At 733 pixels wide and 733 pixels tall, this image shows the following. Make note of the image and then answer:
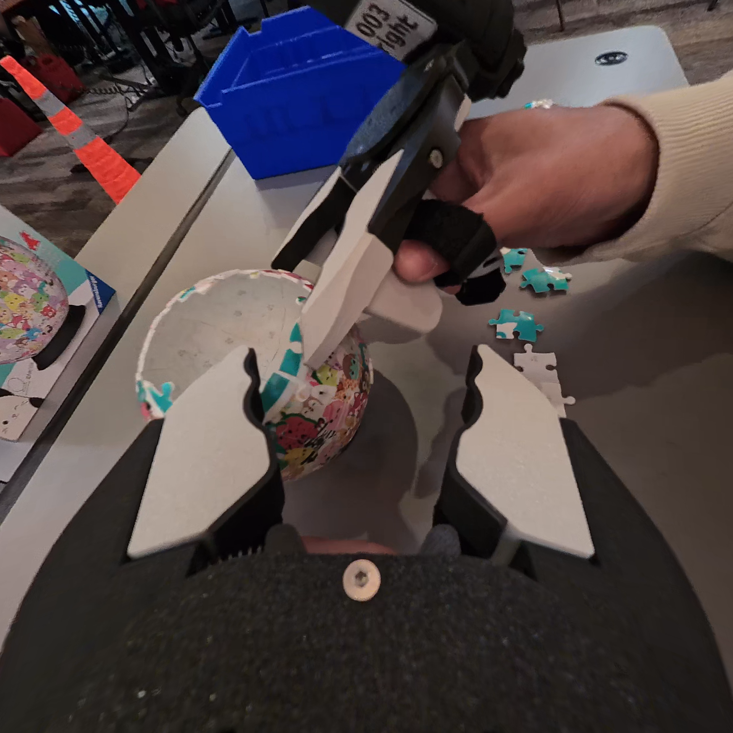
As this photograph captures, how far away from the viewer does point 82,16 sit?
3.30 meters

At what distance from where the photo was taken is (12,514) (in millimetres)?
265

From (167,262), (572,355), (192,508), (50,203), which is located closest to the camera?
(192,508)

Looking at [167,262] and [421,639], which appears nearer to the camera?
[421,639]

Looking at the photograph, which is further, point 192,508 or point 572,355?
point 572,355

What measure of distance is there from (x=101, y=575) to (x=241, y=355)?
0.238ft

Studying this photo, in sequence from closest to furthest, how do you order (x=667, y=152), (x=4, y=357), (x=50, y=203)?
(x=667, y=152) → (x=4, y=357) → (x=50, y=203)

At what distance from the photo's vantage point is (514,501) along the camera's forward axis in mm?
64

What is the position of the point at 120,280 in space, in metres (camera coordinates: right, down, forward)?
(-0.315, -0.110, 0.393)

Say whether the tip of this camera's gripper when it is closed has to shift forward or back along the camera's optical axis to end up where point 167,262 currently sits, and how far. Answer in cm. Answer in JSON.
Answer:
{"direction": "forward", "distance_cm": 24.9}

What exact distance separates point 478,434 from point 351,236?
0.286 ft

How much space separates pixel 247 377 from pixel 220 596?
6.5cm

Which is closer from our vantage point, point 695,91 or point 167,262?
point 695,91

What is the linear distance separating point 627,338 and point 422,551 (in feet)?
0.82

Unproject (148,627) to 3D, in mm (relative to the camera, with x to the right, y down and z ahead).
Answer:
(-31, 37, 44)

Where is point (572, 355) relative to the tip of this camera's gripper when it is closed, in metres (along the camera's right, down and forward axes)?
(0.153, 0.002, 0.084)

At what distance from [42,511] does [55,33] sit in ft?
18.20

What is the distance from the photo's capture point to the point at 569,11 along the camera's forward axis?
6.143ft

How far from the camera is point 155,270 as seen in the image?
389 mm

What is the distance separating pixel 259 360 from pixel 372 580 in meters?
0.13

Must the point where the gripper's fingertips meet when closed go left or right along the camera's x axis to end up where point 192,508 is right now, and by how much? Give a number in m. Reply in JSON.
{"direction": "left", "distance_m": 0.035}

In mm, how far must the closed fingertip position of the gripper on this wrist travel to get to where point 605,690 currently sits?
120

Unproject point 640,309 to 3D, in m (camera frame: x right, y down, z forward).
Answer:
(0.207, -0.043, 0.232)

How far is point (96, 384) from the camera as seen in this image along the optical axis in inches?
12.48

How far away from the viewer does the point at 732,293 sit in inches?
8.78

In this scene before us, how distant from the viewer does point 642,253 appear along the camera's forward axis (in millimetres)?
180

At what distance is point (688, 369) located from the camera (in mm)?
206
